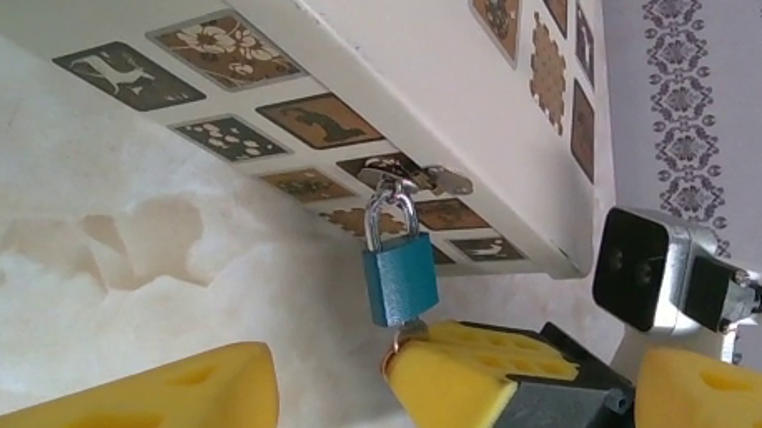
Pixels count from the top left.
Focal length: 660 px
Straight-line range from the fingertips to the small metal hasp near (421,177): 10.8 cm.
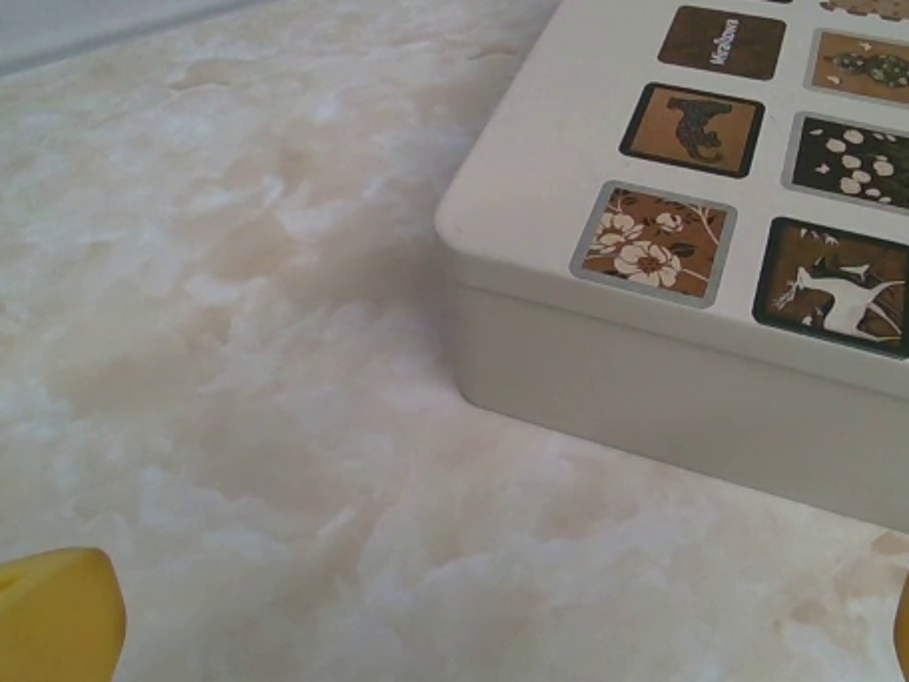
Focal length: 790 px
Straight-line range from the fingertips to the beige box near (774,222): 15.7 cm.
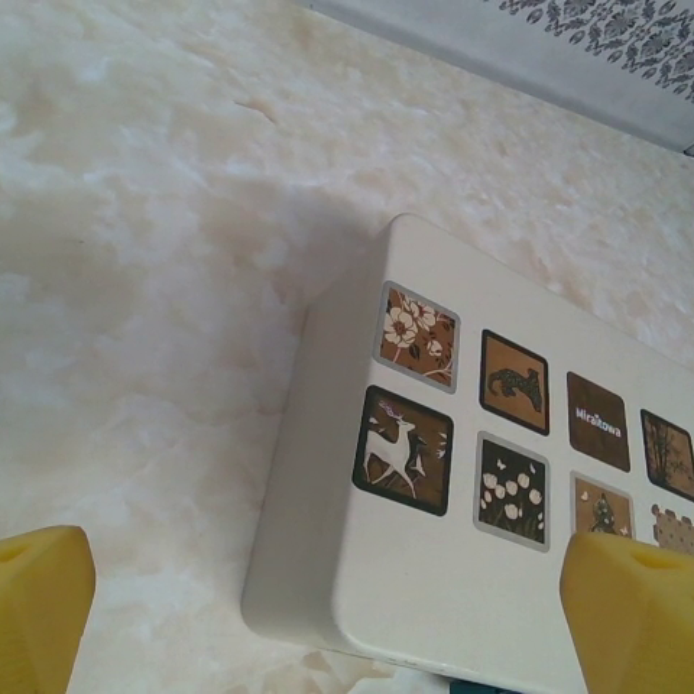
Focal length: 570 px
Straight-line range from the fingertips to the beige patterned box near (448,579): 11.6 cm.
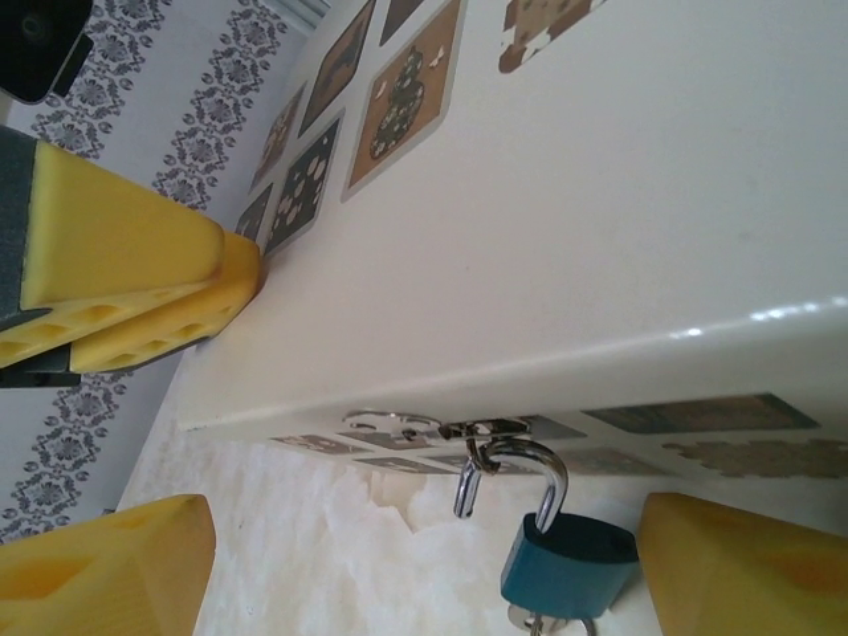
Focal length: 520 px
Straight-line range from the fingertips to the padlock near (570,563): 3.5 cm.
